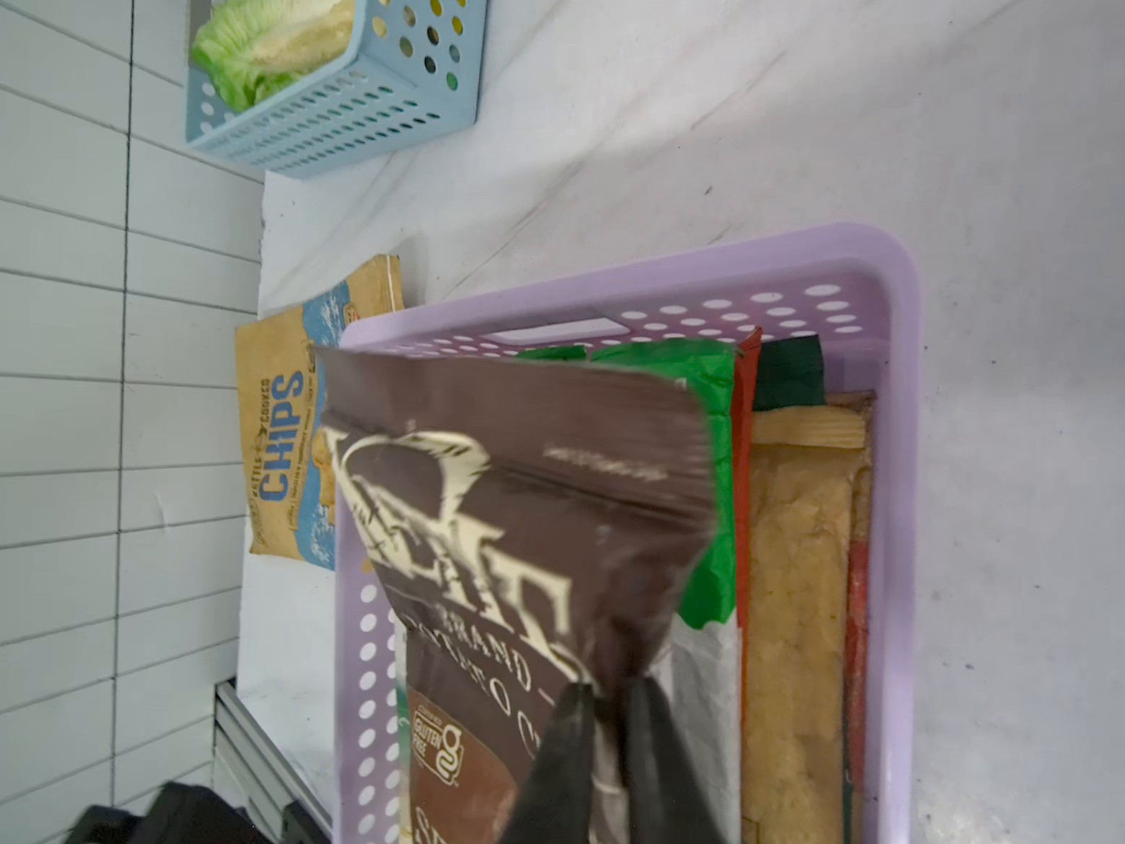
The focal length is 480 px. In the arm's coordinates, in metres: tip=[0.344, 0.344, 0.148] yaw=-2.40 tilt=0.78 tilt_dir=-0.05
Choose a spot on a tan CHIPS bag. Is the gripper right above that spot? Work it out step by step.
Tan CHIPS bag: at (281, 447)
Where the gripper would land: (742, 612)
Error right in the image ~ -0.424 m
Error up in the image ~ 0.054 m
Image right, in the arm's axes = (cos(yaw), sin(yaw)) = (cos(-2.40), sin(-2.40)) = (-0.737, -0.675)
Image up, in the arm's axes = (-sin(yaw), cos(yaw)) = (0.675, -0.737)
Move = error right * image right + error up * image up = -0.424 * (-0.737, -0.675) + 0.054 * (0.675, -0.737) = (0.349, 0.246) m
Goal = tip + move = (0.344, 0.344) + (0.349, 0.246) = (0.693, 0.590) m
Length of the move = sqrt(0.349**2 + 0.246**2) = 0.427 m
Lined up (within 0.02 m)? 0.427 >= 0.02, so no
